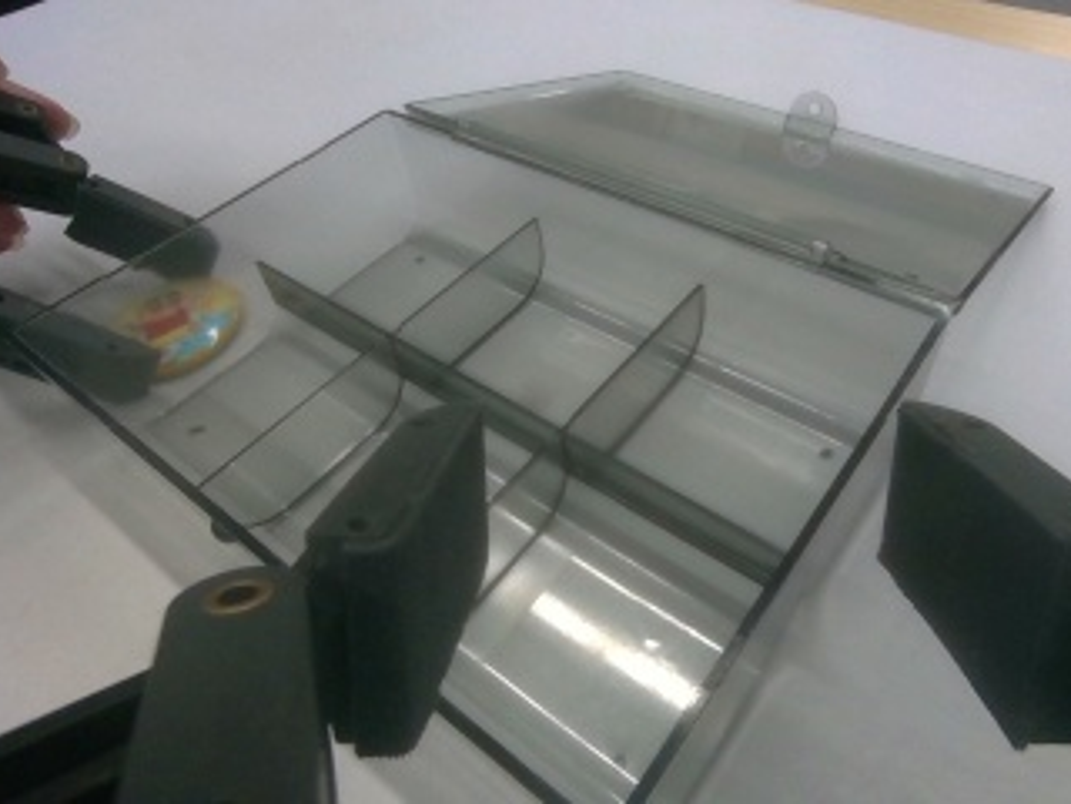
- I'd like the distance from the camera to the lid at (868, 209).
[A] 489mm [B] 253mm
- B
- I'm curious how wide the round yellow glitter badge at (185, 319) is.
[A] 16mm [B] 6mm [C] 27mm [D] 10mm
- C
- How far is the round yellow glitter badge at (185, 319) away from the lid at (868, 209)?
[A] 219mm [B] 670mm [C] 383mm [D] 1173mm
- A
